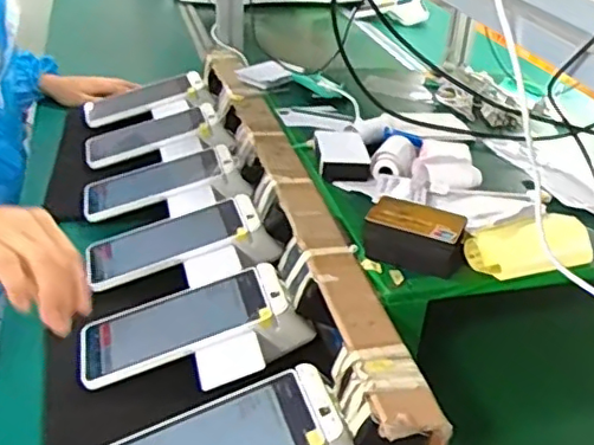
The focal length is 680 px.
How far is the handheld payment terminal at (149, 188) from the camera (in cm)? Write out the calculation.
Edges: (83, 206), (232, 160)
Actual span ≈ 20.4 cm
Span in pixels = √((232 - 83)² + (206 - 160)²) = 156 px
Distance = focal length · actual span / span in pixels = 680 · 20.4 / 156 = 88.9 cm
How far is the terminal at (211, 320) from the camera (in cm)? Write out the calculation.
Edges: (78, 376), (290, 303)
Actual span ≈ 20.9 cm
Span in pixels = √((290 - 78)² + (376 - 303)²) = 224 px
Distance = focal length · actual span / span in pixels = 680 · 20.9 / 224 = 63.4 cm
